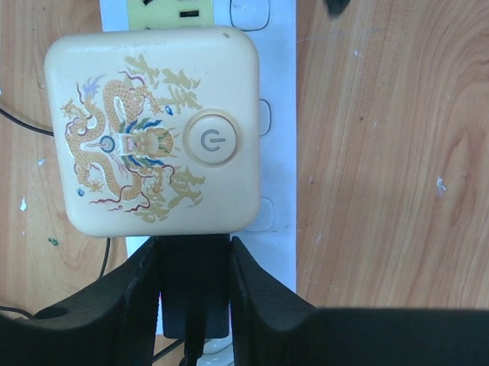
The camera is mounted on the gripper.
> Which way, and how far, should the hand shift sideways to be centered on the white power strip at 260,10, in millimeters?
right by 25
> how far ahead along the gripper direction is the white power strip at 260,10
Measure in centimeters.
6.7
